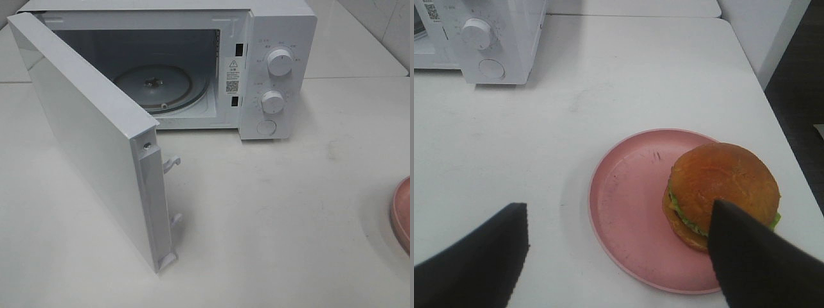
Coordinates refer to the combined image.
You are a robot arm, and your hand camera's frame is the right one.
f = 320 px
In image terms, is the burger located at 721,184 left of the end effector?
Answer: No.
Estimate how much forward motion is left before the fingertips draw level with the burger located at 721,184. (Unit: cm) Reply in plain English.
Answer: 17 cm along the approach axis.
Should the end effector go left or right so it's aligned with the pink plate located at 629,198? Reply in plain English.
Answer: Right.
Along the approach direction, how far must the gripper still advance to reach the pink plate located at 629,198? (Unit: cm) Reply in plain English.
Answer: Approximately 24 cm.
